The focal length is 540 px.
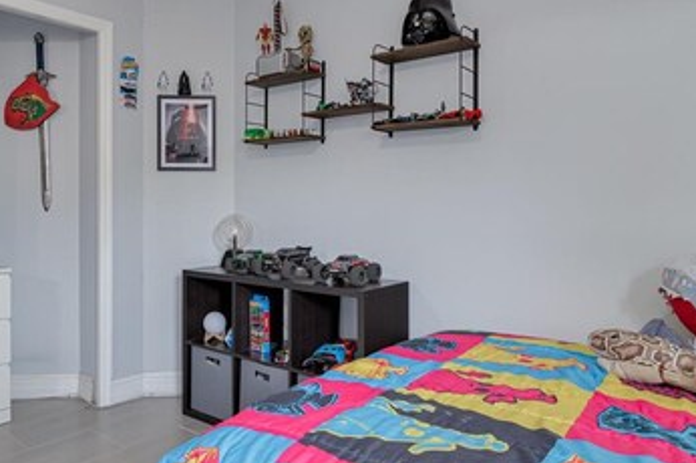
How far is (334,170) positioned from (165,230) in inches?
46.4

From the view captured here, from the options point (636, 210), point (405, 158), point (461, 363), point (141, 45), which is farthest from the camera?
point (141, 45)

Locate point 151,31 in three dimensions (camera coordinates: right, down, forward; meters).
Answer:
(-1.24, -1.26, 3.20)

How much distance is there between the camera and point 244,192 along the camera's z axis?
3323mm

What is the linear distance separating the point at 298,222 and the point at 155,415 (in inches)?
53.6

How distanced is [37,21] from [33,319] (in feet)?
6.01

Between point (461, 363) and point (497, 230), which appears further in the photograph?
point (497, 230)

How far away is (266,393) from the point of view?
8.72ft

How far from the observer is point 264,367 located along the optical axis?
2.65m

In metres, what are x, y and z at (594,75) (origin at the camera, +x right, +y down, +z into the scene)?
(0.95, -0.61, 2.20)

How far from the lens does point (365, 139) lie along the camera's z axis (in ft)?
9.24

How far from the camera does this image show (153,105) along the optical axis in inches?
127

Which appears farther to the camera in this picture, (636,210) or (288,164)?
(288,164)

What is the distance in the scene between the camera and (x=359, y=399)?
142 centimetres

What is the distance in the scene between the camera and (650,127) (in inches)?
83.0

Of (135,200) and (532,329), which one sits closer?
(532,329)

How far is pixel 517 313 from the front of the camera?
2.39 m

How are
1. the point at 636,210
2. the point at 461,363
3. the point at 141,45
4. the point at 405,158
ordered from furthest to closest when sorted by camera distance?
1. the point at 141,45
2. the point at 405,158
3. the point at 636,210
4. the point at 461,363

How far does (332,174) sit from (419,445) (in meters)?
1.95

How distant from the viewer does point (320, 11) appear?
2.96 meters

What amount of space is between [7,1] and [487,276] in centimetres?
273

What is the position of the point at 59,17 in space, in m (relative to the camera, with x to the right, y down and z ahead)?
(-1.59, -1.18, 2.75)

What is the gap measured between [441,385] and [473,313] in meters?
0.99
